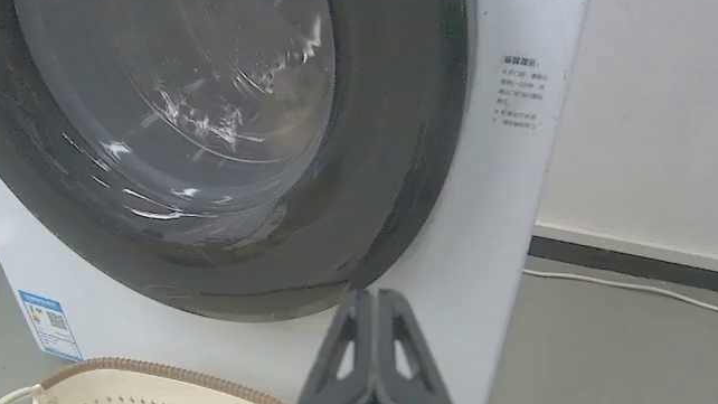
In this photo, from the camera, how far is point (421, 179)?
1.196 feet

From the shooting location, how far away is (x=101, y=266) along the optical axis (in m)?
0.544

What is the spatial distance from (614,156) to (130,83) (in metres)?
0.736

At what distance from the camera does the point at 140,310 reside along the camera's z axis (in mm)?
623

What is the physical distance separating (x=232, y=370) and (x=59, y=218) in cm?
24.5

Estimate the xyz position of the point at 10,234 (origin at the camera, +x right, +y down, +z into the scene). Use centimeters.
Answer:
(-41.0, 3.8, 63.8)

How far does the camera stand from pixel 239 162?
52.0 cm

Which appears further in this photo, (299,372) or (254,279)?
(299,372)

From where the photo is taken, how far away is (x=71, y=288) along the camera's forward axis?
0.650 metres

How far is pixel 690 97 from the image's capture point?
0.834m

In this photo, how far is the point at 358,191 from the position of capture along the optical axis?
39.5cm

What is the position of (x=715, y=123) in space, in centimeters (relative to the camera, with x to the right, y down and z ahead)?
(53.8, -11.8, 83.7)

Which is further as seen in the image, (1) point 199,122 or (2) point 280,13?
(1) point 199,122

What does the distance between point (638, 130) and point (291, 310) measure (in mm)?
673

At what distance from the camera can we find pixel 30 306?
69.9 centimetres

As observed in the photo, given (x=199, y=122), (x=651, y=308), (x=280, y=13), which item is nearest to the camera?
(x=280, y=13)

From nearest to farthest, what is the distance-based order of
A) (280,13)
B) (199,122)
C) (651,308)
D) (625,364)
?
(280,13)
(199,122)
(625,364)
(651,308)

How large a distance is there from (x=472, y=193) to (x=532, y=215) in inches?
1.87

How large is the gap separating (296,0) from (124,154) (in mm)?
245

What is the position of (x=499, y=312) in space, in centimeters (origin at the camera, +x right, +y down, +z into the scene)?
(12.0, 9.5, 45.9)

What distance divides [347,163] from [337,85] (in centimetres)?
5.3

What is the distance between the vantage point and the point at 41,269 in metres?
0.650

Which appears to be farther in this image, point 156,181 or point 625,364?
point 625,364
